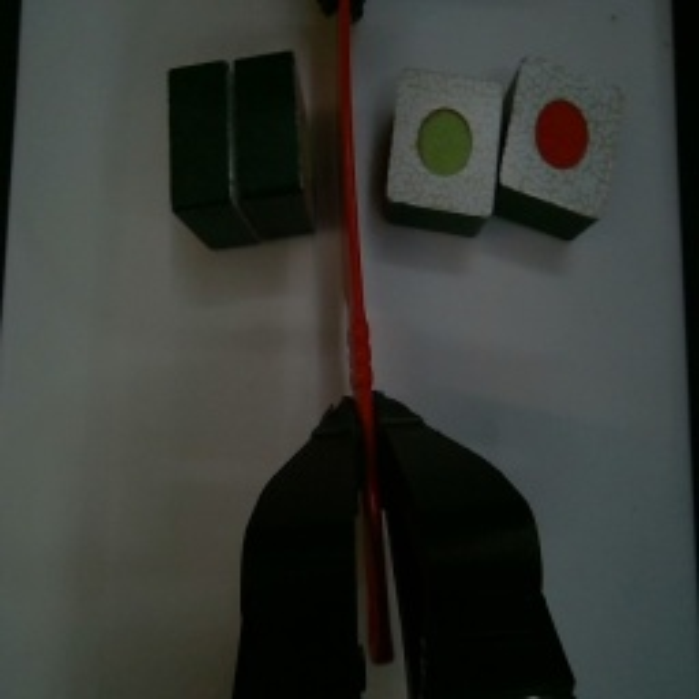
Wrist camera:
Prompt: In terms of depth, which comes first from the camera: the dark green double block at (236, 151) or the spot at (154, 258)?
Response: The dark green double block at (236, 151)

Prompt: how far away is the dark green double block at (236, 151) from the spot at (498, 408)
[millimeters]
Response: 115 mm

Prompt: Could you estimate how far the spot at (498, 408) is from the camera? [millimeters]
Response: 164 mm

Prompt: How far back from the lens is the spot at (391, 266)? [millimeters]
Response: 169 mm

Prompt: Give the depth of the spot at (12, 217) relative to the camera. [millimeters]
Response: 179 mm

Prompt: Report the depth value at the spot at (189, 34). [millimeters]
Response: 181 mm

